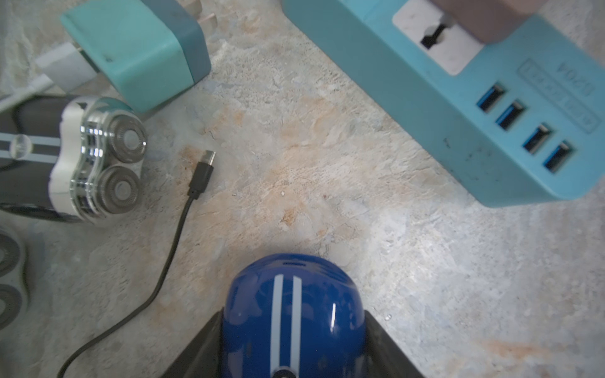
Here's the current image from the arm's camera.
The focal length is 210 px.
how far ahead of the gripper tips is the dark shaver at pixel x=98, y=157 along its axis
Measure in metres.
Looks like 0.023 metres.
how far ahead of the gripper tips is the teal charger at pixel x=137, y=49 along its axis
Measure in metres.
Looks like 0.044 metres.
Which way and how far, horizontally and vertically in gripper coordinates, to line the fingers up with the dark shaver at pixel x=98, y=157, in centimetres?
Aligning the claw with the dark shaver at pixel x=98, y=157 in the gripper's own frame takes 8.1 centimetres left and 6.3 centimetres up.
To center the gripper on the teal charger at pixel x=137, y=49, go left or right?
Hmm, left.
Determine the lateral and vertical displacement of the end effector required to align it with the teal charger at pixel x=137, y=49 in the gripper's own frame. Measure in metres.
To line the gripper up with the teal charger at pixel x=137, y=49 in its own frame, it should move 0.066 metres left and 0.100 metres up.
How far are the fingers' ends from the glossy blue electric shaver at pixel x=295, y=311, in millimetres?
About 30 millimetres from the glossy blue electric shaver at pixel x=295, y=311.
